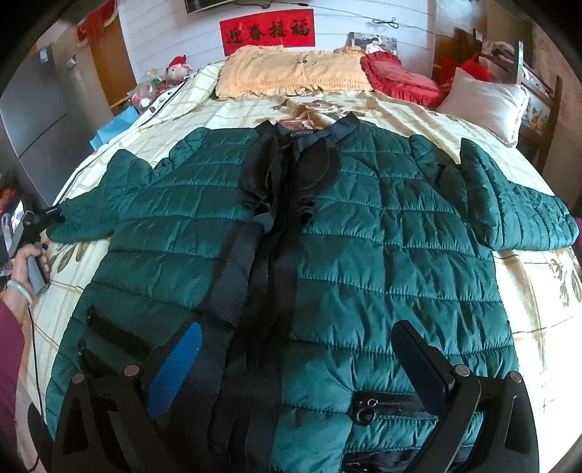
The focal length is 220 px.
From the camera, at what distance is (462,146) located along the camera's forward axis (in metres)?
0.227

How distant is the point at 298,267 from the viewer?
0.176 meters

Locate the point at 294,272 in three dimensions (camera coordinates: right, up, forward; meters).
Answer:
(0.001, -0.011, 0.174)

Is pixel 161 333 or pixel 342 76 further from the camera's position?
pixel 342 76

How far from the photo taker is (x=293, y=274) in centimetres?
17.3

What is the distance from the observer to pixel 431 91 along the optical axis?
1.989 feet

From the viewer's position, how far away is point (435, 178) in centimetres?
22.8

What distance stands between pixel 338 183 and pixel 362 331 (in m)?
0.167

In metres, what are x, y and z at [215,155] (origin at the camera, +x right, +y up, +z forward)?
(-0.113, 0.149, 0.288)

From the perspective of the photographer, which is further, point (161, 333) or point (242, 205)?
point (242, 205)

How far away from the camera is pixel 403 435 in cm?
9.9

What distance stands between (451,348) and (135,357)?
0.250m

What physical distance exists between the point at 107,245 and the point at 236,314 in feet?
0.901

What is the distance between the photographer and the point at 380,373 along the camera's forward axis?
0.411ft

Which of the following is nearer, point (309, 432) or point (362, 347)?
point (309, 432)

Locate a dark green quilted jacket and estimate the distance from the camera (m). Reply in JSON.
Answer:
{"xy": [363, 226], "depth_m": 0.202}

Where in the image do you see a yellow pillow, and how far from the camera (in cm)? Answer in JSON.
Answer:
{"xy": [291, 73], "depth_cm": 70.3}

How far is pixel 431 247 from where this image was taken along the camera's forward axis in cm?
18.4

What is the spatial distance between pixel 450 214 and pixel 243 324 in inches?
9.07
